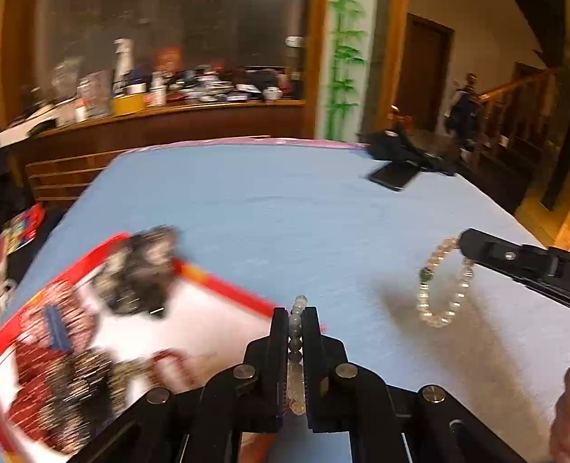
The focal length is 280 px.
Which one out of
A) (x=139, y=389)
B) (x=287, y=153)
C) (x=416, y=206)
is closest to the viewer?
(x=139, y=389)

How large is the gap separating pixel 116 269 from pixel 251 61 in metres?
0.847

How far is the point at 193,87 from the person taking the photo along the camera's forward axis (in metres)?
0.808

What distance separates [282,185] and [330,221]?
0.427 feet

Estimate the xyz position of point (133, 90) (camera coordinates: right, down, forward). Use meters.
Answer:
(-0.501, -0.467, 0.741)

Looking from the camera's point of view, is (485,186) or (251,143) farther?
(485,186)

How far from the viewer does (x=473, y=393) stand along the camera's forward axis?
184 mm

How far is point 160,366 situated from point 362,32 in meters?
1.085

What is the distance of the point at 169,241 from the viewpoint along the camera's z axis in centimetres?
23.6

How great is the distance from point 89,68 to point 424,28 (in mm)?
4696

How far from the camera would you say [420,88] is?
3.823 meters

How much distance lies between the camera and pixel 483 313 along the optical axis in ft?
0.868

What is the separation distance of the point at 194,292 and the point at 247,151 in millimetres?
431

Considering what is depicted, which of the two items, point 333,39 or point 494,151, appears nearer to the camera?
point 333,39

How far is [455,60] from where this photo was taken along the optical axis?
341.5cm

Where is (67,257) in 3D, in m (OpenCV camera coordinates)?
(-0.307, 0.032, 0.305)

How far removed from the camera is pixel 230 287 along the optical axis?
0.835 feet

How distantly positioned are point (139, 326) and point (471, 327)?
349 millimetres

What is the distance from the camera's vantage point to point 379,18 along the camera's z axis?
28.61 inches

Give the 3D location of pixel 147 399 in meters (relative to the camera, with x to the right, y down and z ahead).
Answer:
(-0.039, 0.046, 0.060)

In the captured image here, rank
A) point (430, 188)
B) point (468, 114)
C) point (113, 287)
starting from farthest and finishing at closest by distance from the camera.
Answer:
1. point (468, 114)
2. point (430, 188)
3. point (113, 287)

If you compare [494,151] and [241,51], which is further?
[494,151]

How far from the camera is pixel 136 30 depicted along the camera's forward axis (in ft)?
2.275
